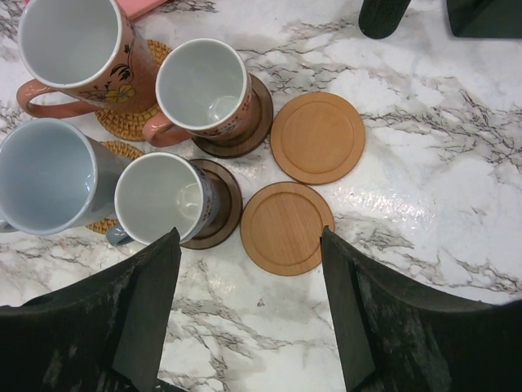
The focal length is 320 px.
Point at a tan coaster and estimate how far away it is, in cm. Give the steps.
Location: (318, 138)
Edges: (271, 138), (364, 138)
Size in pixels = 364 - 271 = 93 px
Real size ≈ 8.9 cm
Depth = focal length · real size / size in pixels = 320 · 8.9 / 93 = 30.6 cm
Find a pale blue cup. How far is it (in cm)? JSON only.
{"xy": [59, 175], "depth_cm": 28.0}
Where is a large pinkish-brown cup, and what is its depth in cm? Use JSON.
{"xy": [82, 51], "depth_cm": 27.9}
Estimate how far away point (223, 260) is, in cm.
31.9
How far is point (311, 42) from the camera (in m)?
0.319
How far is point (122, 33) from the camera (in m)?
0.225
